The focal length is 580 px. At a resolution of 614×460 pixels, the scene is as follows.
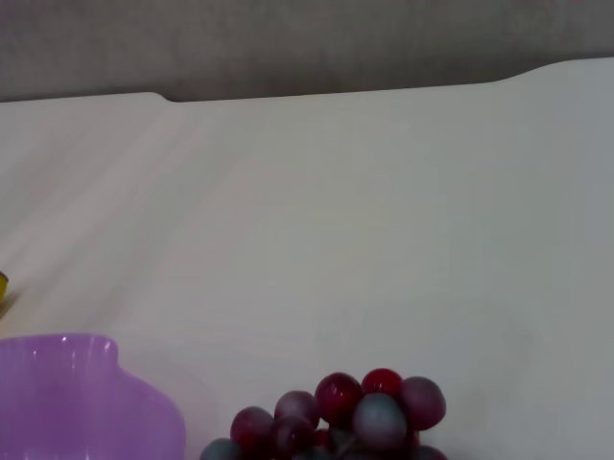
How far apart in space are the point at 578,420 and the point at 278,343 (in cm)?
14.7

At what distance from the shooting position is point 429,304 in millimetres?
300

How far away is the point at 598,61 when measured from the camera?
41.3cm

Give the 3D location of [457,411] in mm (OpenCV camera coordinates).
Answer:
(62, 78, 253)

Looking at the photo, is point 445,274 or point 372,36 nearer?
point 445,274

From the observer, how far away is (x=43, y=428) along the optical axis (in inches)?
11.59

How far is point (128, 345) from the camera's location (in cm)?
34.6

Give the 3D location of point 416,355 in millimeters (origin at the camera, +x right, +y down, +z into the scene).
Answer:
(50, 60, 280)

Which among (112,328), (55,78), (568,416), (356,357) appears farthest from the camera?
(55,78)

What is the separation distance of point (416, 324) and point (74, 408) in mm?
175

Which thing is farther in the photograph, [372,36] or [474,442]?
[372,36]

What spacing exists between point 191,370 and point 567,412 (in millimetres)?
187

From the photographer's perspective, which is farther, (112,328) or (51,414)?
(112,328)

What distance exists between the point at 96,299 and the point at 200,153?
15.7 centimetres

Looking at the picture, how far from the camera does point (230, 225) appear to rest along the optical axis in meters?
0.402

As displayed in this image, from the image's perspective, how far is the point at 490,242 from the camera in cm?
31.8

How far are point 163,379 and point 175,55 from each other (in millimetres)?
352

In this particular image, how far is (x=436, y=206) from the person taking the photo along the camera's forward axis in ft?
1.157

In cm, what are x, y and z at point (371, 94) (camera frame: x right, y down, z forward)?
(4.7, -11.2, 47.4)

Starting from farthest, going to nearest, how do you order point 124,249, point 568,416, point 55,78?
1. point 55,78
2. point 124,249
3. point 568,416

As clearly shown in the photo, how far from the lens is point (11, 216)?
50.9 cm

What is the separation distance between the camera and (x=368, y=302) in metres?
0.313

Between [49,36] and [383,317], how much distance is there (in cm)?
50.5
